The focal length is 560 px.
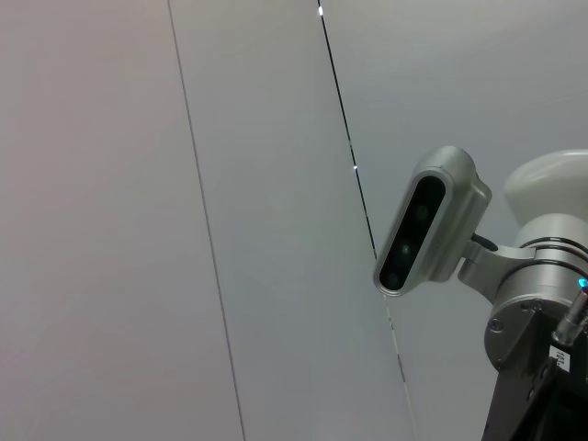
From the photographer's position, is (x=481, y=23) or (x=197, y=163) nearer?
(x=197, y=163)

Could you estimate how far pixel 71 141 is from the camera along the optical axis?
47.0cm

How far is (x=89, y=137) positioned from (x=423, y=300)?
58.7 centimetres

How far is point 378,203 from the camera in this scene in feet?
3.006

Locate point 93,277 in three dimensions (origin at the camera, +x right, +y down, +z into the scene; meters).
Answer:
(-0.157, 0.045, 0.456)

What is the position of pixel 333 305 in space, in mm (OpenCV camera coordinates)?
(62, 114, 769)

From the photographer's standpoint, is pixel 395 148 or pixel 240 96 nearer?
pixel 240 96

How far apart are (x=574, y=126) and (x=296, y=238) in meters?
0.408

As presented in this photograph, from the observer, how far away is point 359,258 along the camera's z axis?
872 millimetres

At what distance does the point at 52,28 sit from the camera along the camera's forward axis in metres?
0.481

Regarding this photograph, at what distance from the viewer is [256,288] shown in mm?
634

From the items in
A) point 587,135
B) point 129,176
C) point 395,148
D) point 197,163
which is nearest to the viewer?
point 129,176

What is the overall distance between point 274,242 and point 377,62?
0.392 m

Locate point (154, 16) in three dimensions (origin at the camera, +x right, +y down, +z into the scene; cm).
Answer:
(-14.1, -22.0, 59.8)

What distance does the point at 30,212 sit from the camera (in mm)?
424

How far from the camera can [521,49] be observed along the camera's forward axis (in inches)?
31.23

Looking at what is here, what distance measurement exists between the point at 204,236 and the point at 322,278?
23.3cm

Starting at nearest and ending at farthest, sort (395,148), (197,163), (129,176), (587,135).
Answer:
(129,176), (197,163), (587,135), (395,148)

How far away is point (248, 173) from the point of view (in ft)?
2.211

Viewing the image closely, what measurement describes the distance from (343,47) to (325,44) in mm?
34

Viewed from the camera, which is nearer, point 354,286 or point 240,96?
point 240,96

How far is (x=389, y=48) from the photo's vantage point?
2.934ft

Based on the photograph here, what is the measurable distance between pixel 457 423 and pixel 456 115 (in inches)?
18.41
